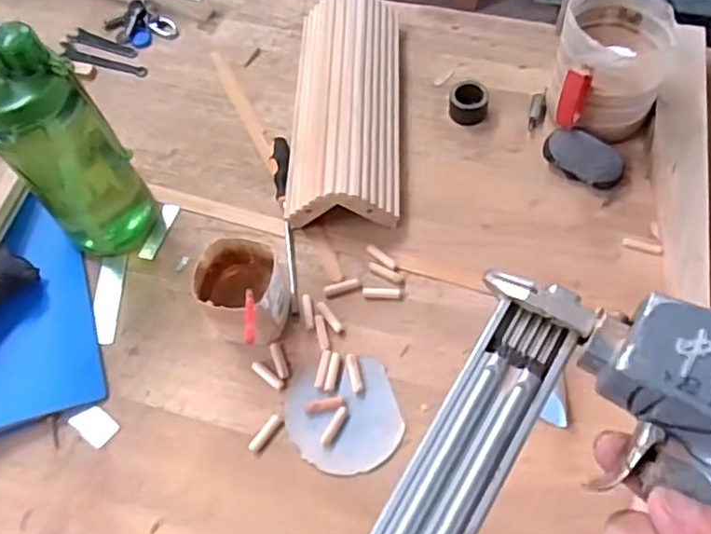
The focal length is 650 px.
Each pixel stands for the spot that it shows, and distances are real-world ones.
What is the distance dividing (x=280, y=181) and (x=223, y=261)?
14.3cm

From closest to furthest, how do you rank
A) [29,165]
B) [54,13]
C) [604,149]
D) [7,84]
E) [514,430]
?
[514,430] < [7,84] < [29,165] < [604,149] < [54,13]

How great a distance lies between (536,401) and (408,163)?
51.6 centimetres

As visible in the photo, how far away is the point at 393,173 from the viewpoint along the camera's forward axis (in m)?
0.730

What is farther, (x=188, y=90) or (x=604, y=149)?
(x=188, y=90)

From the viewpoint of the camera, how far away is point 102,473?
0.624m

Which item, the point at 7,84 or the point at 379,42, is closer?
the point at 7,84

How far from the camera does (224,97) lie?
84.7 centimetres

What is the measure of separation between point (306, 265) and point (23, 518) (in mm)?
364

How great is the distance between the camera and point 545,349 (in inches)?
11.76

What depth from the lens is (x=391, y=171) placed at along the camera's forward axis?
2.388ft

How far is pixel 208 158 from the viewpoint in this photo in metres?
0.806

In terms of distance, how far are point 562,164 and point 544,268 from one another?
0.439 ft

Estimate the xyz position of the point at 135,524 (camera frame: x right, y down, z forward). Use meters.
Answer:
(-0.202, 0.236, 0.598)

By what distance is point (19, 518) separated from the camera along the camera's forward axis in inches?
23.90

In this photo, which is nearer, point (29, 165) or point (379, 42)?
point (29, 165)

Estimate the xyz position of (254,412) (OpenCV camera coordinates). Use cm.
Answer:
(-10.0, 14.4, 64.3)

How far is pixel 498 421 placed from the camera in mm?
284

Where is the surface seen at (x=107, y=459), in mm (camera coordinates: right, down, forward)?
(-241, 187, 632)

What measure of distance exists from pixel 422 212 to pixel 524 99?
0.668 feet

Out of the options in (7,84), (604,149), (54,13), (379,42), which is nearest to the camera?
(7,84)

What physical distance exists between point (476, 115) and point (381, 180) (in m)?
0.164

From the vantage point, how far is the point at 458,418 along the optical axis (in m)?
0.289
